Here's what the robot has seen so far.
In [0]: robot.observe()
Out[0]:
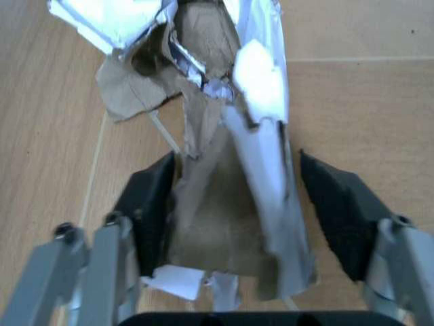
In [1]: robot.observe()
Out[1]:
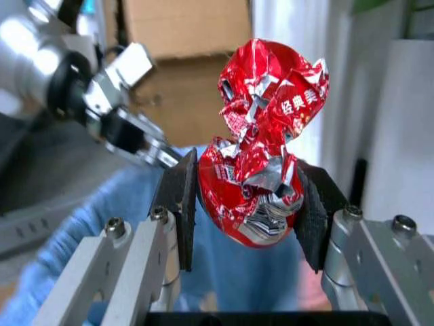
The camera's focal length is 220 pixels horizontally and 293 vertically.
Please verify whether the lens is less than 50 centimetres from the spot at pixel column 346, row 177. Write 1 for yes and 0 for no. 0
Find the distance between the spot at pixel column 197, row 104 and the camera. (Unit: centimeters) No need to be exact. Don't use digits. sixty-seven centimetres
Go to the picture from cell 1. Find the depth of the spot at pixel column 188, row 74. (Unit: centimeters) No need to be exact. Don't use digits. sixty-three centimetres
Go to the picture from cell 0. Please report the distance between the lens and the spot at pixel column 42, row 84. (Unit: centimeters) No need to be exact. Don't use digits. eighteen centimetres
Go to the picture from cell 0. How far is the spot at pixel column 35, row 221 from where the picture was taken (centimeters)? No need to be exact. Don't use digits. fourteen centimetres
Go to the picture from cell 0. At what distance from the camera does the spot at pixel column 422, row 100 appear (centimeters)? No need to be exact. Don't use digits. fourteen centimetres
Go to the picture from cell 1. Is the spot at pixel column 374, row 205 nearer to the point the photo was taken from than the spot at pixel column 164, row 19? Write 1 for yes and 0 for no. 1
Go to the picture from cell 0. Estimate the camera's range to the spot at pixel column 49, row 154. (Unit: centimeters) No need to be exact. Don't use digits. sixteen centimetres
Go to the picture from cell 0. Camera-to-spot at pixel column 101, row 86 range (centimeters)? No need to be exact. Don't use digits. seventeen centimetres
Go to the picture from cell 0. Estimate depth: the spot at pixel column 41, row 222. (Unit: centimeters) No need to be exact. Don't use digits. fourteen centimetres
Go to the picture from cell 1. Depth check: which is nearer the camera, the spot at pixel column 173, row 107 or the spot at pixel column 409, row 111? the spot at pixel column 409, row 111
